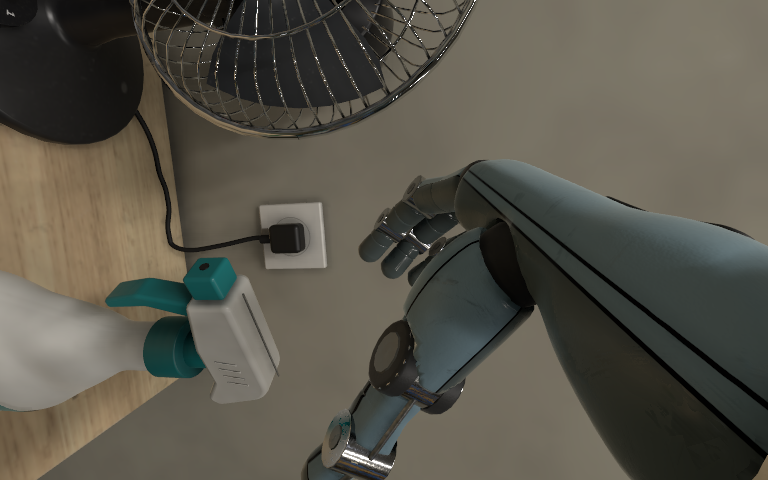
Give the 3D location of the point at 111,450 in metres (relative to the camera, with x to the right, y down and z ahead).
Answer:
(-0.430, 0.332, 0.626)

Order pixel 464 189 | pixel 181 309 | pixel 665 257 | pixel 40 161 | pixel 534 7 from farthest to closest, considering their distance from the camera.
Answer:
pixel 534 7, pixel 40 161, pixel 181 309, pixel 464 189, pixel 665 257

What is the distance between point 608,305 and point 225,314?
0.518ft

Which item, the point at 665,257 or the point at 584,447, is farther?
the point at 584,447

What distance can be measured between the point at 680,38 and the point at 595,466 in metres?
0.489

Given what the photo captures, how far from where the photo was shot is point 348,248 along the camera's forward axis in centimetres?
50.1

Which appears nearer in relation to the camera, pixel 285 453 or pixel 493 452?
pixel 493 452

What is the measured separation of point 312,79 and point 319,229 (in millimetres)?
244

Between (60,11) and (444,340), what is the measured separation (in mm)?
428

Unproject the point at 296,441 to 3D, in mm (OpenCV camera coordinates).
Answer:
(-123, 284, 559)

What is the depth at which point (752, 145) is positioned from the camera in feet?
1.321

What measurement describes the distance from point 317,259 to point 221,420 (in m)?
0.293

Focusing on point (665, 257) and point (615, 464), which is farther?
point (615, 464)

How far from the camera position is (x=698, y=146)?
41.2 centimetres

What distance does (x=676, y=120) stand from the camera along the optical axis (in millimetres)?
412

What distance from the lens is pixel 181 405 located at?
23.11 inches

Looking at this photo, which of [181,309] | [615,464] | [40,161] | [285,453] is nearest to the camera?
[181,309]

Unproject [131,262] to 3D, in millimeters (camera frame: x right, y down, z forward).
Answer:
(-289, 26, 454)

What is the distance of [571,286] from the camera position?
0.238 feet

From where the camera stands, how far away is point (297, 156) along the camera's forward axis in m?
0.495

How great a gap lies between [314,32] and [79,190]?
297 millimetres

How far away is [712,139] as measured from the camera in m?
0.408

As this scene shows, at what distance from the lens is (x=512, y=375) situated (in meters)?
0.486
